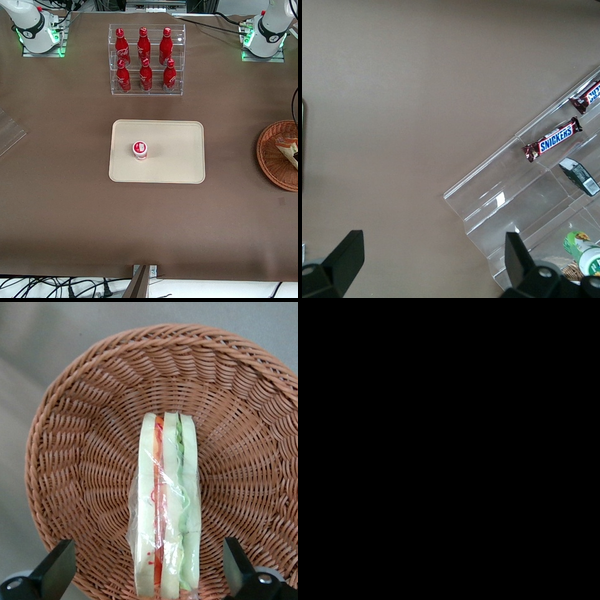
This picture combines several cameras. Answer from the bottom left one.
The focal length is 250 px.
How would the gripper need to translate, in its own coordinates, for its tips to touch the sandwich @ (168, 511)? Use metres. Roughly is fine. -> 0.01 metres to the right, 0.01 metres up and 0.02 metres forward
